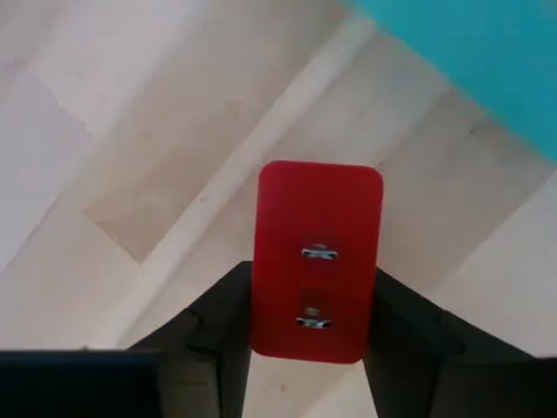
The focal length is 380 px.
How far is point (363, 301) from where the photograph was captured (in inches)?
3.39

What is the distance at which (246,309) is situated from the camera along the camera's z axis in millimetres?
84

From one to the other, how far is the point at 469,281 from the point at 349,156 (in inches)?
2.56

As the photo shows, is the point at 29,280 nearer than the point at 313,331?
No

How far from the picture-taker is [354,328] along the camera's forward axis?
3.38 inches

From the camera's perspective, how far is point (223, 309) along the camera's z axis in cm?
7.3

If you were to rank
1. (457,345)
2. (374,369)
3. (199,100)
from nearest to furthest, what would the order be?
(457,345)
(374,369)
(199,100)

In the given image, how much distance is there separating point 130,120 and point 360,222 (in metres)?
0.110

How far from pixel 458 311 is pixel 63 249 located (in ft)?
0.539

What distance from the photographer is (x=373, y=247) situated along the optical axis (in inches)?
3.30

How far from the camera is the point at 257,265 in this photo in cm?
8.6

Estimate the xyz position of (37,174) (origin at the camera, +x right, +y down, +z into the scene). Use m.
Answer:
(-0.104, -0.015, 0.157)

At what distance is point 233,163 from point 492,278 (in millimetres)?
107

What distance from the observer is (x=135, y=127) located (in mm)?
150

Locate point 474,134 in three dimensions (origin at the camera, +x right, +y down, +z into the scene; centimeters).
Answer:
(7.0, -2.7, 13.7)

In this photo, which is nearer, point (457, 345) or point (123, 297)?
point (457, 345)

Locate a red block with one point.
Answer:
[315,260]

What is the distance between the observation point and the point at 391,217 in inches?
5.64
